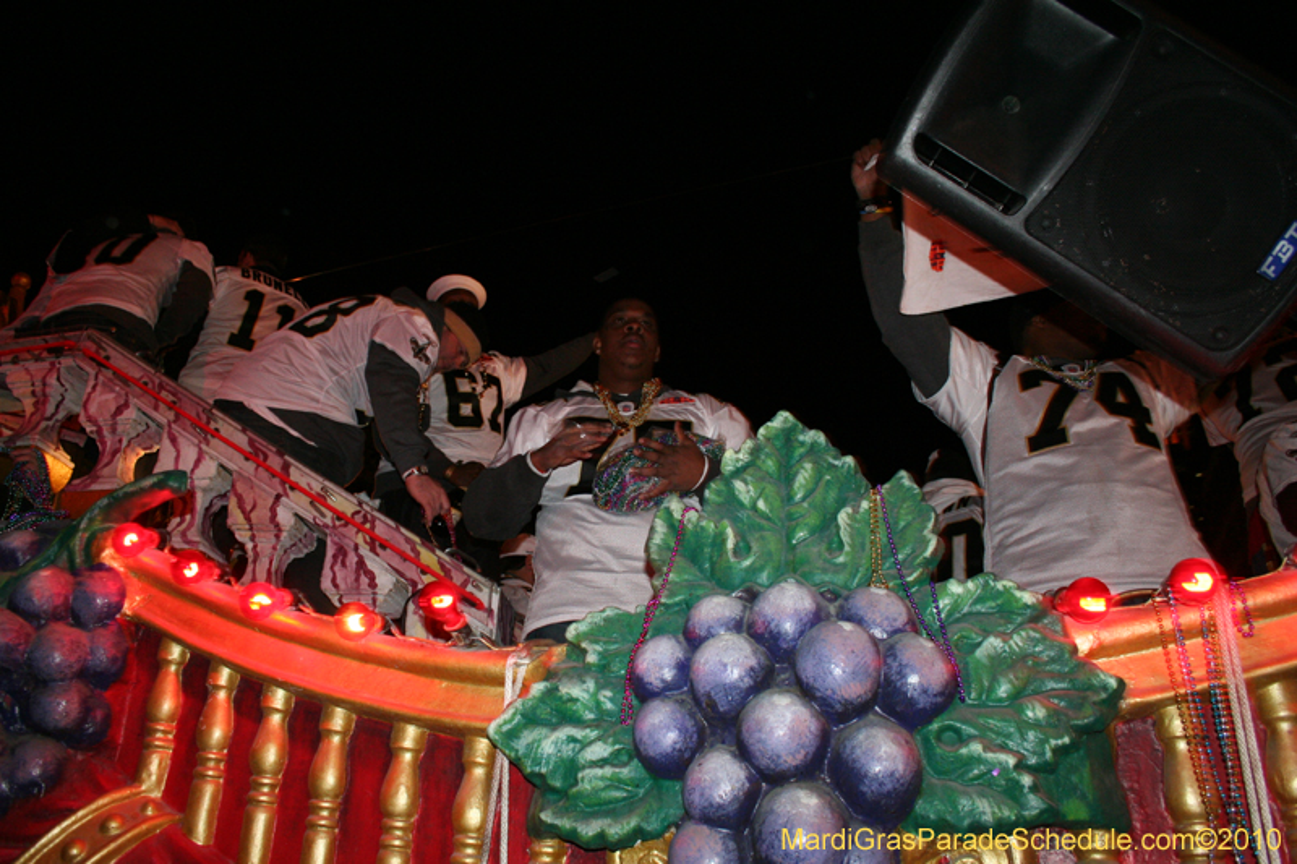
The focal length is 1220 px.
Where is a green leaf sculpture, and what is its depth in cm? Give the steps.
Pixel: (821, 550)
Endpoints: (568, 652), (1117, 681)
Size in the image = sqrt((1117 - 568)^2 + (681 - 652)^2) = 550 px
True size ≈ 107.9 cm
Distance from the camera = focal length * true size / size in the image = 1220 * 107.9 / 550 = 239.3 cm
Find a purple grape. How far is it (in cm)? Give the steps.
Pixel: (876, 770)
Endpoints: (860, 722), (894, 827)
Size in the image = sqrt((894 - 860)^2 + (827 - 722)^2) = 110 px
True size ≈ 19.3 cm
Distance from the camera = focal length * true size / size in the image = 1220 * 19.3 / 110 = 214.1 cm
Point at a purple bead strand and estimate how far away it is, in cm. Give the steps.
Pixel: (649, 621)
Endpoints: (621, 723), (688, 504)
Size in the image = sqrt((688 - 621)^2 + (723 - 504)^2) = 229 px
True size ≈ 45.0 cm
Distance from the camera = focal length * true size / size in the image = 1220 * 45.0 / 229 = 239.7 cm
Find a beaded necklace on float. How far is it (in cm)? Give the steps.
Pixel: (1221, 717)
Endpoints: (1172, 590), (1244, 859)
Size in the image = sqrt((1244 - 1172)^2 + (859 - 590)^2) = 278 px
True size ≈ 52.7 cm
Distance from the camera = focal length * true size / size in the image = 1220 * 52.7 / 278 = 231.3 cm
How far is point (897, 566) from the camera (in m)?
2.44
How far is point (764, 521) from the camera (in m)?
2.47
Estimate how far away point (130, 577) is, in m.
3.28
